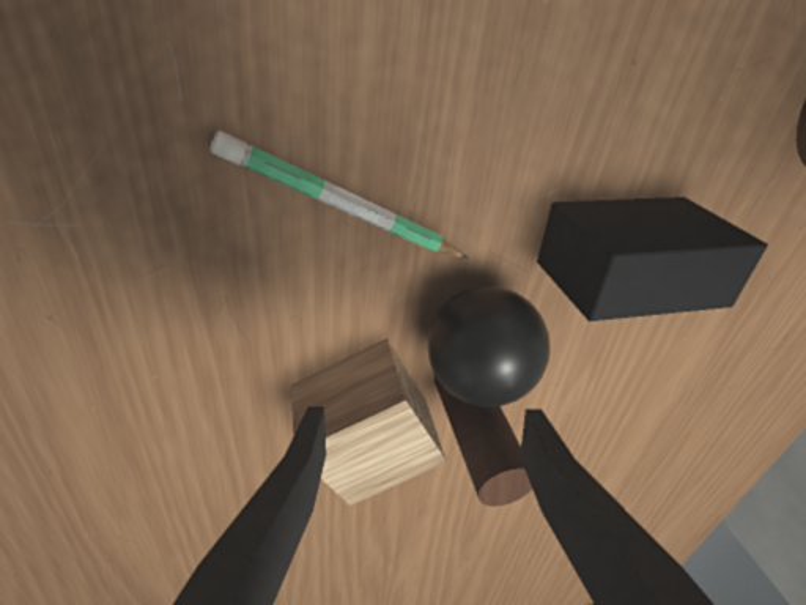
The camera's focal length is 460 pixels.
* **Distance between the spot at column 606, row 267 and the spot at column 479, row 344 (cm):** 5.8
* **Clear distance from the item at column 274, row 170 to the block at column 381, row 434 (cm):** 5.6
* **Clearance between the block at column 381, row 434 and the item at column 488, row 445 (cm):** 0.9
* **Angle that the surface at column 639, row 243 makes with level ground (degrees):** 90
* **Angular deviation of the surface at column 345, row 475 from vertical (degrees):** 90
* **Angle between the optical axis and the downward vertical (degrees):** 38
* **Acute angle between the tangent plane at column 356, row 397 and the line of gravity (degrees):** 0
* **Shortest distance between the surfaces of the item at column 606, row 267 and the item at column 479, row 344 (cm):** 1.4
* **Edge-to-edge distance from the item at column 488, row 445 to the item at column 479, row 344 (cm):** 0.5
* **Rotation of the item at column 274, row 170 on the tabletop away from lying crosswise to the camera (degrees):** 31
